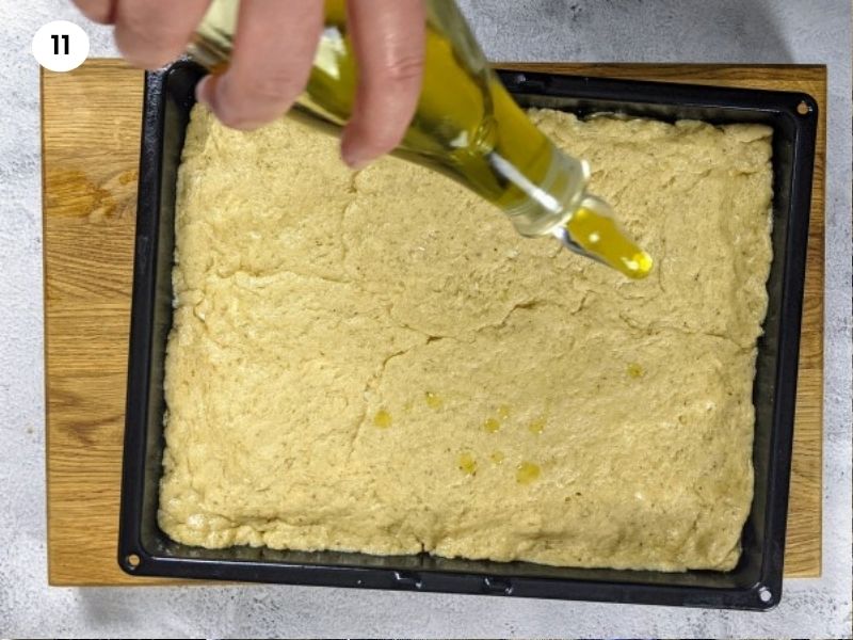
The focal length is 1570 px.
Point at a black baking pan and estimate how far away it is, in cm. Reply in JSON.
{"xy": [486, 573], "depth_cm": 86.2}
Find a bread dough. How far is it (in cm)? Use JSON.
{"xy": [466, 354], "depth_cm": 89.2}
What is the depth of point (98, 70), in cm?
92.5
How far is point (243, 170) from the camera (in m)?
0.89
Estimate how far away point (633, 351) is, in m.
0.89
